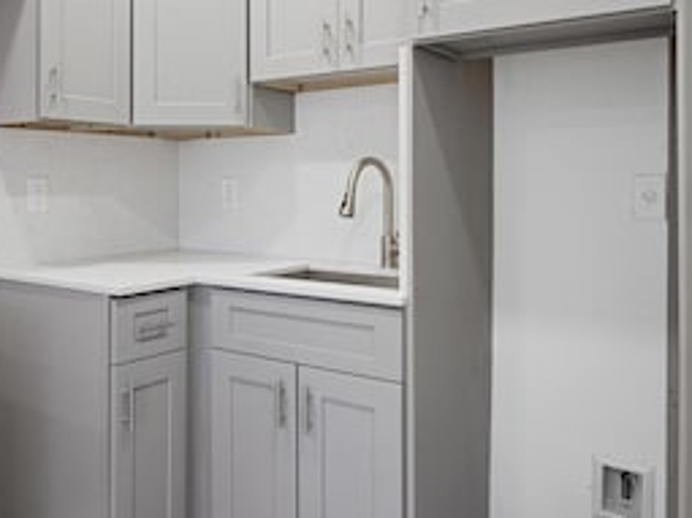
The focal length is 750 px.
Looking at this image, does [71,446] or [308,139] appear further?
[308,139]

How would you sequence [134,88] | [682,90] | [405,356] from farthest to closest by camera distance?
[134,88], [405,356], [682,90]

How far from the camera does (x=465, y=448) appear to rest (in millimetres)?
2430

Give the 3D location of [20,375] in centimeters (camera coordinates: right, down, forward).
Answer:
(-105, 38, 229)

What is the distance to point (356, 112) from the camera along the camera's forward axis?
275 centimetres

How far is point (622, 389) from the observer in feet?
8.00

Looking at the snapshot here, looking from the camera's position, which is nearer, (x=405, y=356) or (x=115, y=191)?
(x=405, y=356)

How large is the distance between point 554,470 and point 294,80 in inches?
58.0

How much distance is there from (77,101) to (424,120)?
110cm

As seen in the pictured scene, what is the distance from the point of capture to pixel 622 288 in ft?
7.91

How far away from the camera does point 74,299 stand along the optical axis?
2133 mm

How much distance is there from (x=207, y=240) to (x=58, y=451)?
116cm

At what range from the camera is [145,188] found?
301cm

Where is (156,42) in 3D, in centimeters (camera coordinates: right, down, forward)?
(-67, -76, 250)

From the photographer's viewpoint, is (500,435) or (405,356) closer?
(405,356)

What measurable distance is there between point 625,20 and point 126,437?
1.69 metres

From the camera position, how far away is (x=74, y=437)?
2175mm

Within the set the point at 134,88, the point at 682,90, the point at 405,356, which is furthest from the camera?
the point at 134,88

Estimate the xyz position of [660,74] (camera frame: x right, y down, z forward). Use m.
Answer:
(0.84, -0.52, 2.29)

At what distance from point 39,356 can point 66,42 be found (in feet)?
3.32

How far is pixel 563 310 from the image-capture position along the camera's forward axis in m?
2.49

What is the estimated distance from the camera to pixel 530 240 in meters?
2.51

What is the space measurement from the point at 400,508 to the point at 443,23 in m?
1.25
